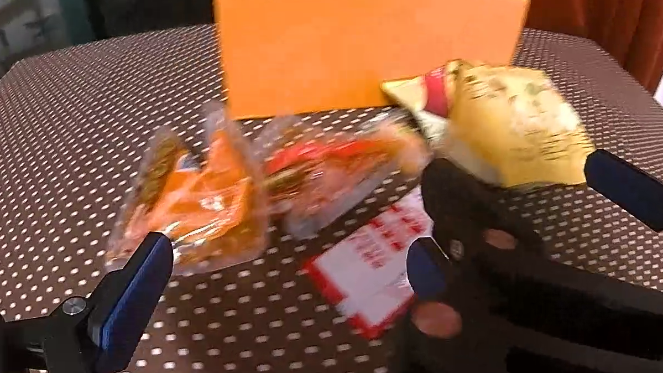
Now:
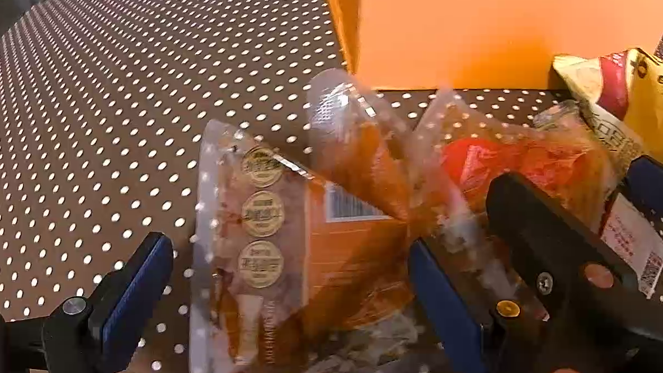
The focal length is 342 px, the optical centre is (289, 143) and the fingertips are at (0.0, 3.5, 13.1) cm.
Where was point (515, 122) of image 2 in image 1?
[348, 131]
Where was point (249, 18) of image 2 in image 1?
[180, 78]
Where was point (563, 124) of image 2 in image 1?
[379, 128]
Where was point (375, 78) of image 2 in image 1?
[240, 111]
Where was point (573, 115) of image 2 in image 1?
[394, 120]
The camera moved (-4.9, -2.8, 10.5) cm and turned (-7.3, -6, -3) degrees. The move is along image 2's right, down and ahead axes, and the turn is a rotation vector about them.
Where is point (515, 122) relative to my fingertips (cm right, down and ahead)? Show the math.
Same point in image 1: (348, 131)
Lens distortion: too large to triangulate
Depth ≈ 16.2 cm
Right of the camera ≈ 12.8 cm
Down from the camera ≈ -1.2 cm
Offset = (right, down, depth) − fingertips = (12.8, -1.2, 16.2) − (0.0, 3.5, 13.1) = (12.8, -4.7, 3.1) cm
If I closed now, would that point be between the fingertips? no
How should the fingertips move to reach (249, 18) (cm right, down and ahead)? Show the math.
Same point in image 1: (180, 78)
Lens distortion: too large to triangulate
Depth ≈ 24.6 cm
Right of the camera ≈ -3.0 cm
Down from the camera ≈ -9.5 cm
Offset = (right, down, depth) − fingertips = (-3.0, -9.5, 24.6) − (0.0, 3.5, 13.1) = (-3.0, -13.0, 11.5) cm
If I closed now, would that point be between the fingertips? no
